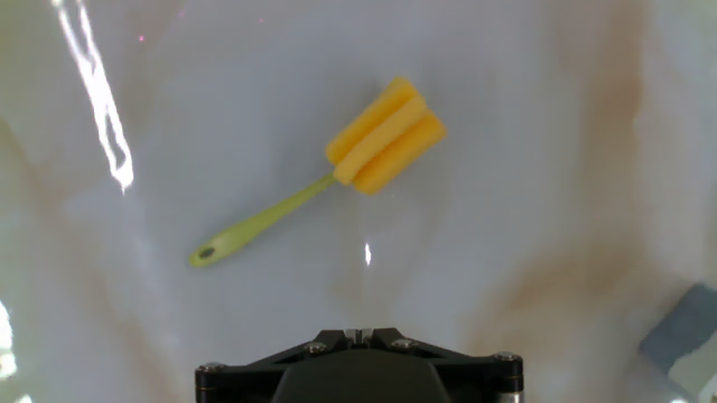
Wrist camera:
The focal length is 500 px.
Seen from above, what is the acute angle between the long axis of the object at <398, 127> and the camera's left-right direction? 40 degrees
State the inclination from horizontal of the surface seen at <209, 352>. 0 degrees
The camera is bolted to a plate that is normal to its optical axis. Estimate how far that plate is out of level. 9 degrees
